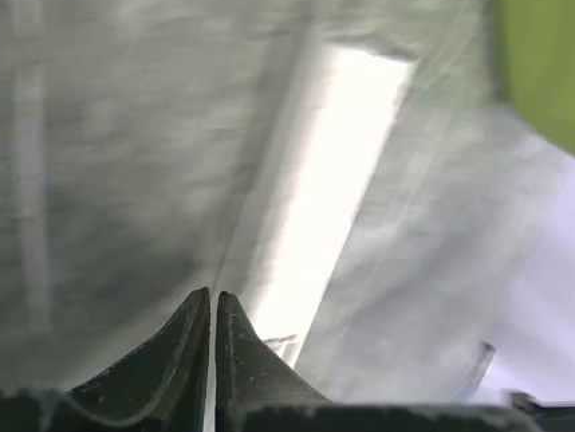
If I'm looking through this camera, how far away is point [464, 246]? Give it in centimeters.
39.3
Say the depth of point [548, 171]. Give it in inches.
20.4
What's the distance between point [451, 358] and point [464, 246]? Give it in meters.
0.210
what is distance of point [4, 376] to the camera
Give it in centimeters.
11.5
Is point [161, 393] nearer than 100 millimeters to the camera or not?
Yes.
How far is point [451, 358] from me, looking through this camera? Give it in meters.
0.556
